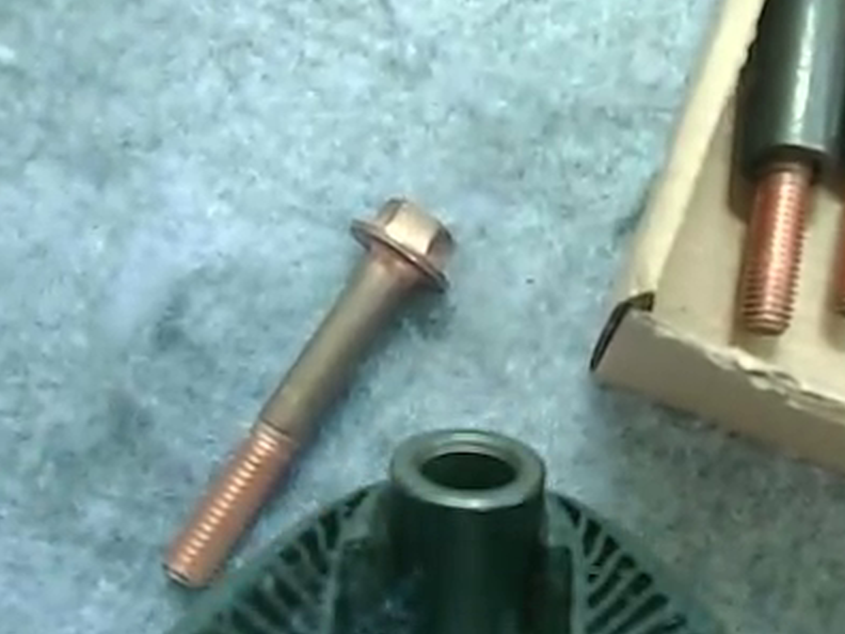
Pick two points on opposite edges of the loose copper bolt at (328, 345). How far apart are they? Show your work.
Physical size ≈ 7.1 cm
Endpoints: (171, 546), (430, 215)
Size in pixels = √((430 - 171)² + (546 - 215)²) = 420 px
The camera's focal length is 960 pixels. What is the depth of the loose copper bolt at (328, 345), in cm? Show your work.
Distance = focal length × physical size / size in pixels = 960 × 7.1 / 420 = 16.2 cm
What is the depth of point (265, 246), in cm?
17.9
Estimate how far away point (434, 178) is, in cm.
18.4
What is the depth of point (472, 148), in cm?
18.6
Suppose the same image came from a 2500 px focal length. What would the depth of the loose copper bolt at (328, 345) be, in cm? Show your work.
Distance = focal length × physical size / size in pixels = 2500 × 7.1 / 420 = 42.3 cm
